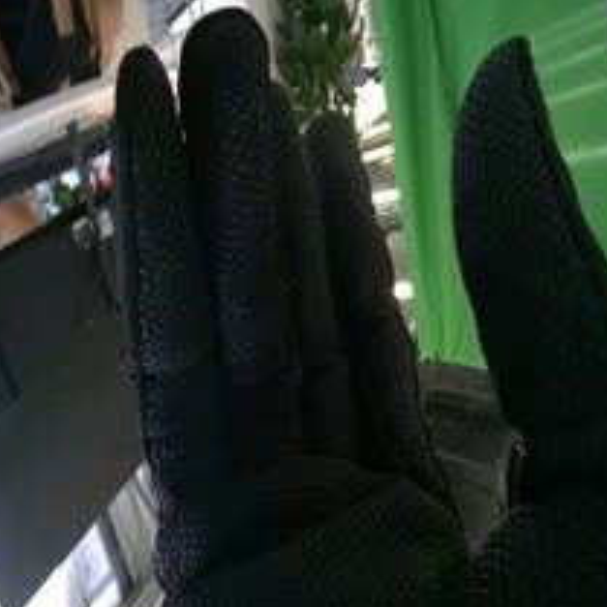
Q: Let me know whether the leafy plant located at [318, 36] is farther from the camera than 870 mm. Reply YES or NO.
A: YES
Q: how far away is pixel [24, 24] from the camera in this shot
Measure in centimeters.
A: Somewhere near 68.5 cm.
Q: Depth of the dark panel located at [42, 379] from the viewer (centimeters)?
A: Somewhere near 57.3 cm.
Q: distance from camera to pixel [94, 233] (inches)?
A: Approximately 24.5 in.
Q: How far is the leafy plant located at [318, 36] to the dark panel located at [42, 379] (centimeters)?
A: My estimate is 194.9 cm.
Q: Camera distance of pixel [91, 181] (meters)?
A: The camera is 0.613 m from pixel [91, 181].
